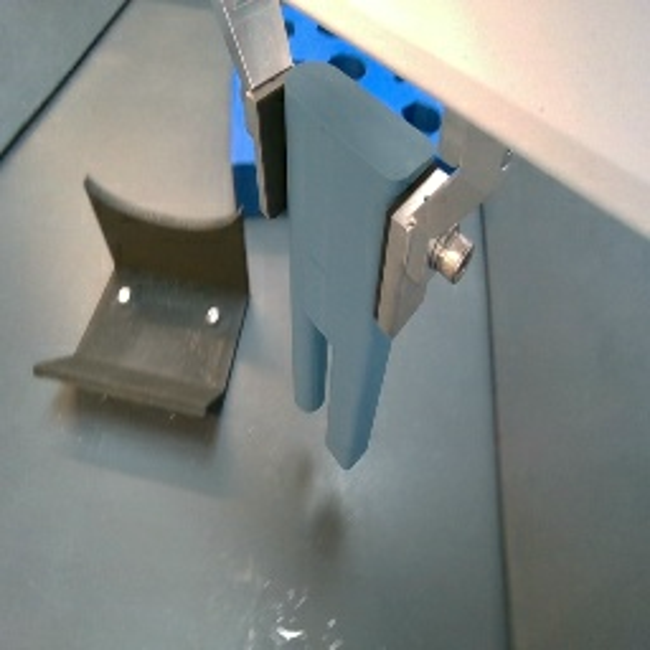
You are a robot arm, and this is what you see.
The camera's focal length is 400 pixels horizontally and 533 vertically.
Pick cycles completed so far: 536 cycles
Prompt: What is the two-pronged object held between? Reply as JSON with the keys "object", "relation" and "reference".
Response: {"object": "two-pronged object", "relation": "held between", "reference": "metal gripper fingers"}

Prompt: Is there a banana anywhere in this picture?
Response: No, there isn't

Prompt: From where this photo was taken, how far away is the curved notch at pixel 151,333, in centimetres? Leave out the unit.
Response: 31.3

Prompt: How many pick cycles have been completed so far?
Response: So far, 536 pick cycles have been completed.

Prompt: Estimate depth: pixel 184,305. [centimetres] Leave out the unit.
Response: 32.6

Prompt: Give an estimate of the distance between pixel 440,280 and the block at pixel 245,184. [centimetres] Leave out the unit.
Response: 19.1

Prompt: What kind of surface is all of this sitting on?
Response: A smooth grey tabletop

